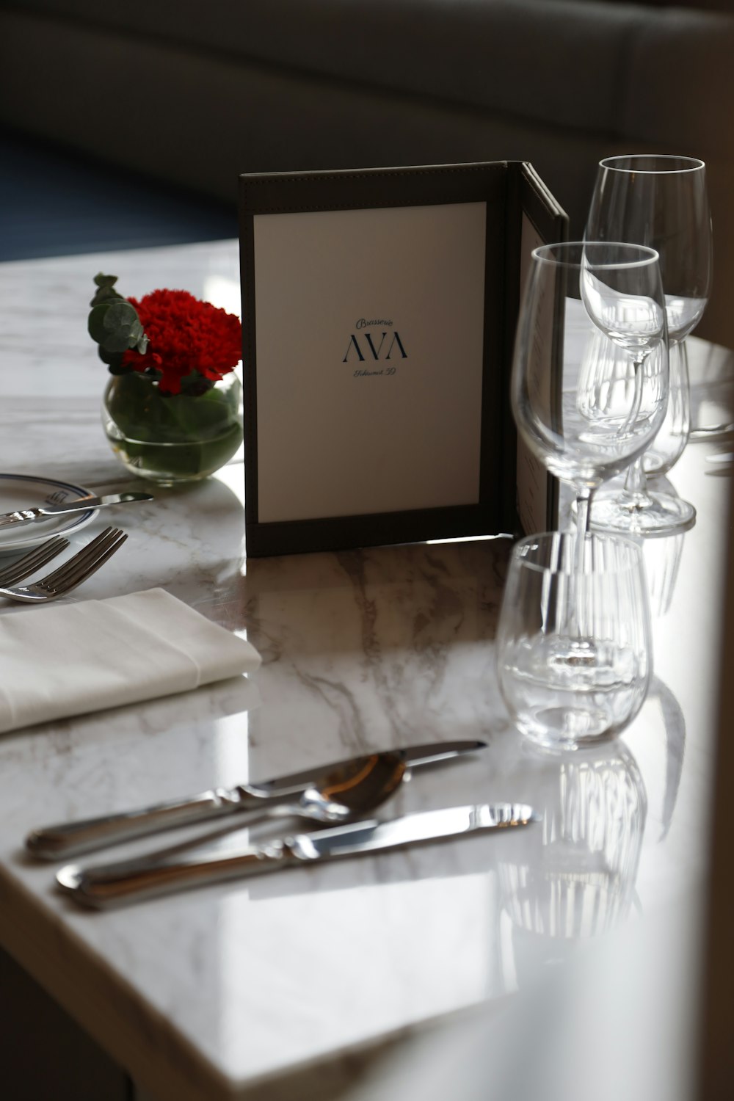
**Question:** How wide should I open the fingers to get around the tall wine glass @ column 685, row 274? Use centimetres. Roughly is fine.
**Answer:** 9 centimetres

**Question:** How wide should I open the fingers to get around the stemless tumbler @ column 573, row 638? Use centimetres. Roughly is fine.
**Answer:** 7 centimetres

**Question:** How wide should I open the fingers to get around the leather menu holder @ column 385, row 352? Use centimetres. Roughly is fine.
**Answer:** 17 centimetres

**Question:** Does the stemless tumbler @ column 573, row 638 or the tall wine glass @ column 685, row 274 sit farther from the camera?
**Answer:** I'd go with the tall wine glass.

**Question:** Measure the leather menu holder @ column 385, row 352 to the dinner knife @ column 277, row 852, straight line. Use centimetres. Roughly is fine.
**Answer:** I get 45 centimetres.

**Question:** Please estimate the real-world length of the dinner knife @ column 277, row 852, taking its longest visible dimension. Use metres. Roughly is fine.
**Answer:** Best guess, 0.21 metres.

